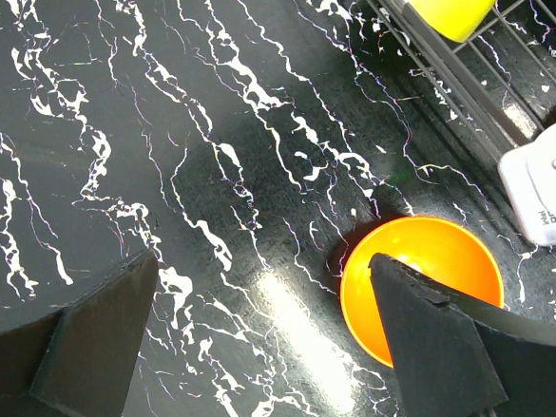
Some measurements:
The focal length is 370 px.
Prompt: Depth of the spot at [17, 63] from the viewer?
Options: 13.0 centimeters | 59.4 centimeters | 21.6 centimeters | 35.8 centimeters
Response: 35.8 centimeters

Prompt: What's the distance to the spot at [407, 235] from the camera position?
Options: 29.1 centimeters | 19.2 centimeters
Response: 29.1 centimeters

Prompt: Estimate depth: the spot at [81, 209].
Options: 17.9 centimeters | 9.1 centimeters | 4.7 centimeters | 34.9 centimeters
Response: 34.9 centimeters

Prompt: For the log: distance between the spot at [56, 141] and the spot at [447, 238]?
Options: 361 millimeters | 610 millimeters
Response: 361 millimeters

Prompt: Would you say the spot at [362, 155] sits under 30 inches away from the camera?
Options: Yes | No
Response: Yes

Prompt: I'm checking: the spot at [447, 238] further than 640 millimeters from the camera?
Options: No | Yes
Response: No

